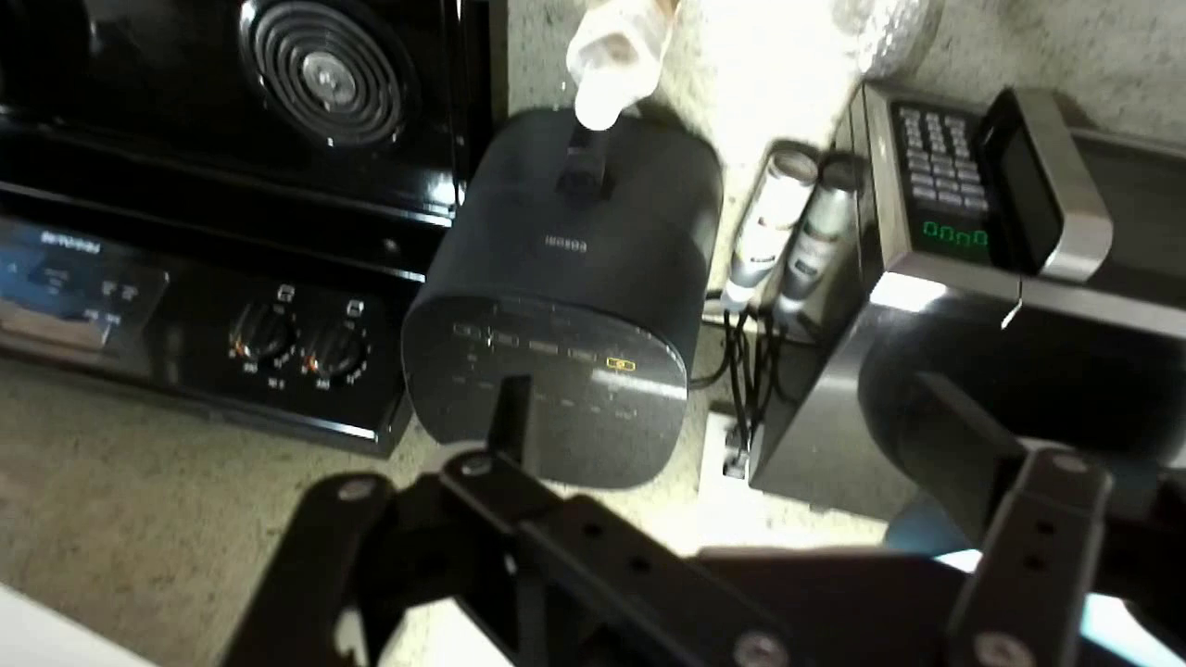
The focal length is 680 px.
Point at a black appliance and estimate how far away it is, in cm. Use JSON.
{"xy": [556, 279], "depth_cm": 54.9}
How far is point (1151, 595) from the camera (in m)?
0.114
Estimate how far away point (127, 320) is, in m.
0.675
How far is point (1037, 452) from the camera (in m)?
0.122
